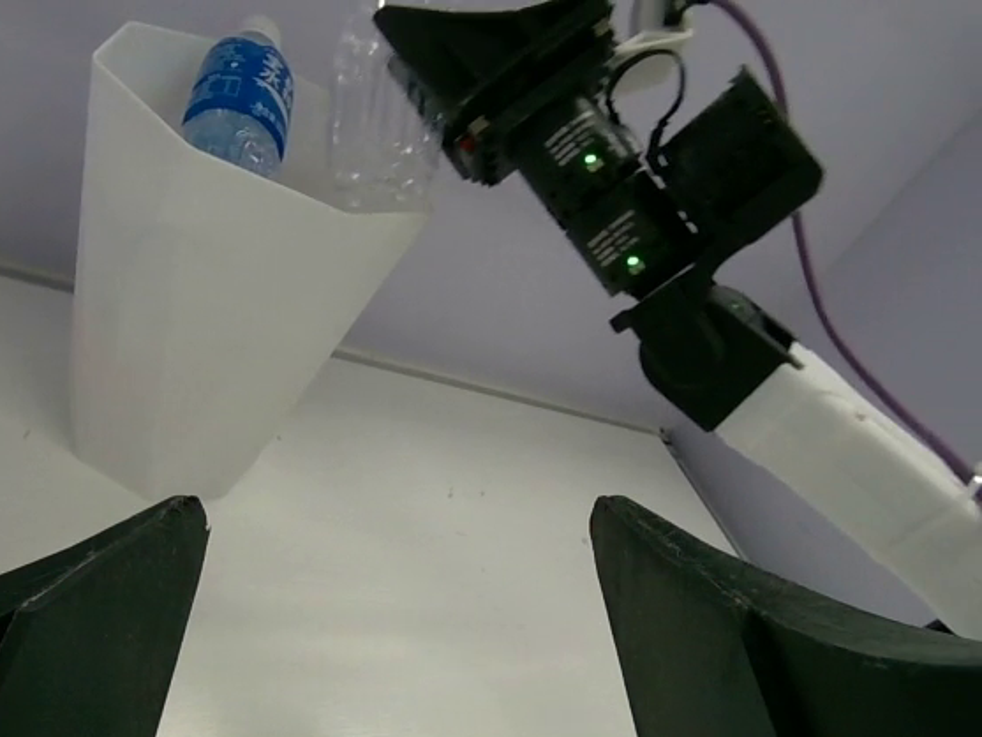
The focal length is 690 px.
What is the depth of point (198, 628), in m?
0.47
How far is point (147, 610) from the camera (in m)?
0.12
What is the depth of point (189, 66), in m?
0.47
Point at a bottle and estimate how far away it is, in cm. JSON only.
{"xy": [238, 113], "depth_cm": 41.6}
